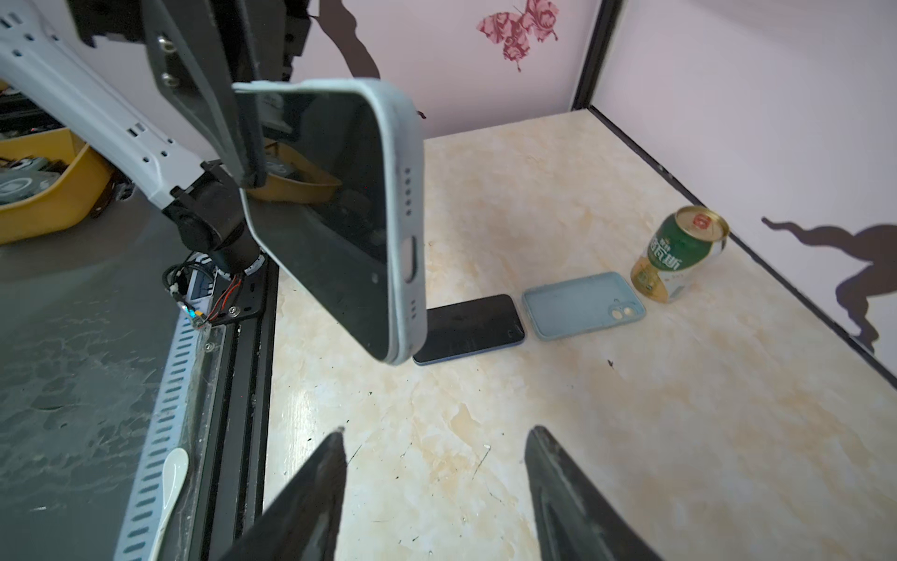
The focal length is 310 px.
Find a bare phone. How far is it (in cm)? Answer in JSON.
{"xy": [471, 327], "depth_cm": 41.2}
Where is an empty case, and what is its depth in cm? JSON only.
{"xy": [582, 303], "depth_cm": 43.6}
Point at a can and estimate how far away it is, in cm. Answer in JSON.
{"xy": [680, 253], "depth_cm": 36.5}
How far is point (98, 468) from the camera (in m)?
0.334
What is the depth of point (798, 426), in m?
0.338
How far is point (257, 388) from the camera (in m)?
0.385
